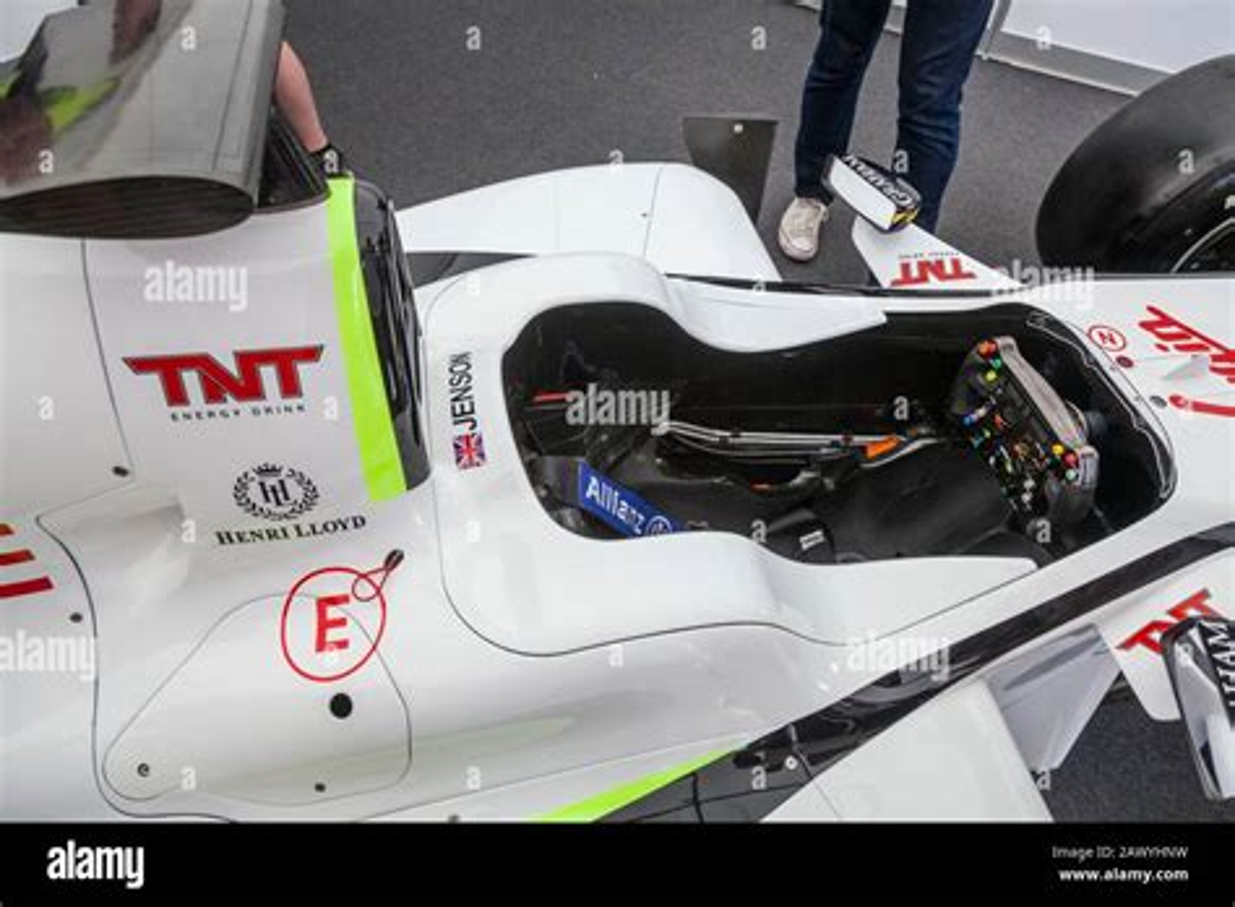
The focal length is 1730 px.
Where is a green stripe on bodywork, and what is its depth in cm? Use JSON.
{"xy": [360, 353], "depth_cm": 190.3}
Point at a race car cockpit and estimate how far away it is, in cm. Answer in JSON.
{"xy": [835, 436], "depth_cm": 253.1}
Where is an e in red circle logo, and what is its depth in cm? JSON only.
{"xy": [334, 621], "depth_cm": 203.1}
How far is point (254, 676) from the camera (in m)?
2.009
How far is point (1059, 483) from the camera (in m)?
2.262
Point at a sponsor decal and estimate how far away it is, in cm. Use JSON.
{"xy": [230, 384], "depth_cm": 188.9}
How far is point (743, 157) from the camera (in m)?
3.157
